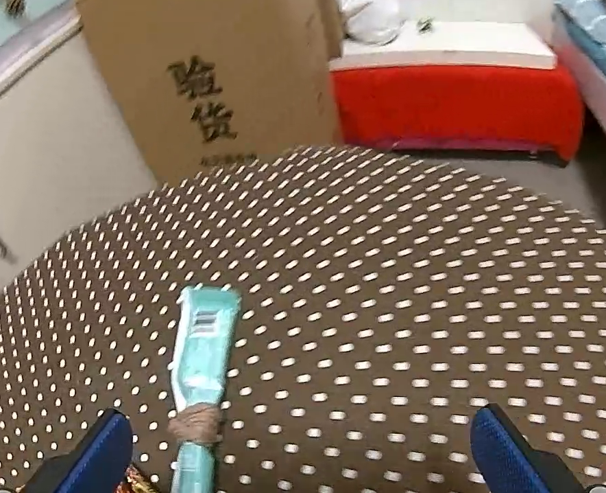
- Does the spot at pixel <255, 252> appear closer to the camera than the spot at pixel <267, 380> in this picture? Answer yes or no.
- no
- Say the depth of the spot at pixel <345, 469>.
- 15.3 centimeters
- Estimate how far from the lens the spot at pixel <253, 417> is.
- 17.6 centimeters
